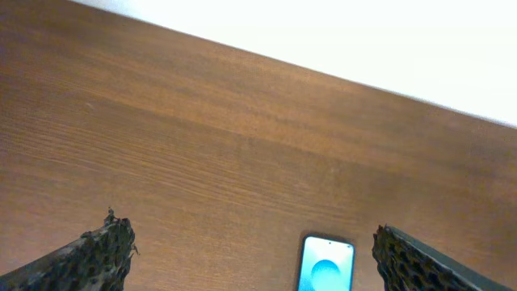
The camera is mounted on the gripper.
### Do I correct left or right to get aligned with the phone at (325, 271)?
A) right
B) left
A)

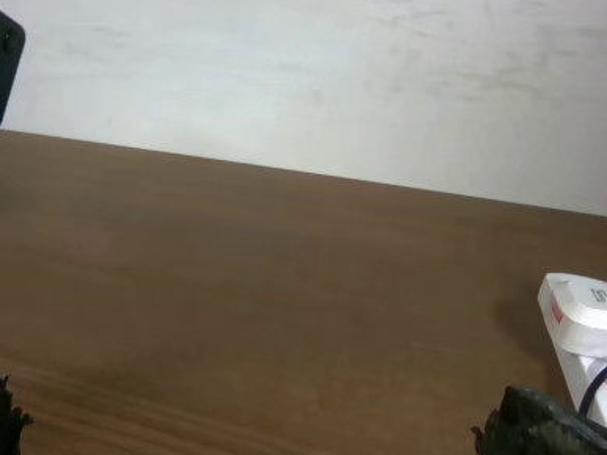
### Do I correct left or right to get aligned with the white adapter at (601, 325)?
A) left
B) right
B)

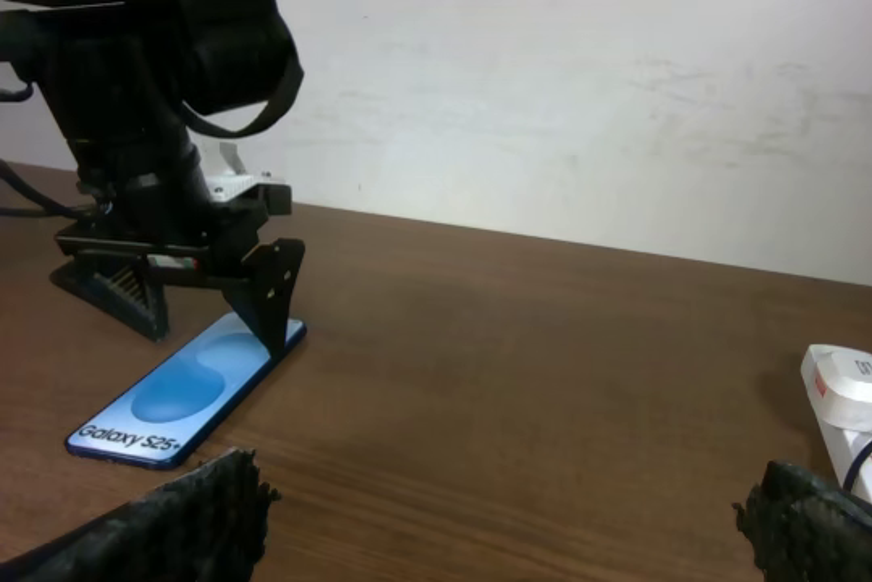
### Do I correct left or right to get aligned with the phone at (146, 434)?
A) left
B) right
A)

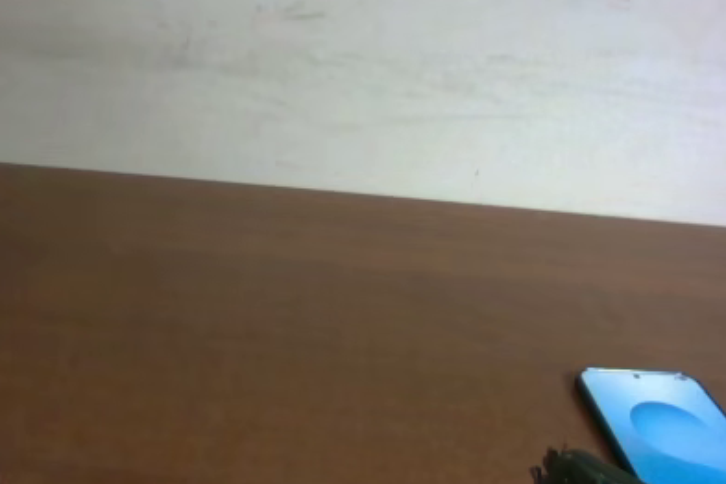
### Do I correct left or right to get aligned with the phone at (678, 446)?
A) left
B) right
B)

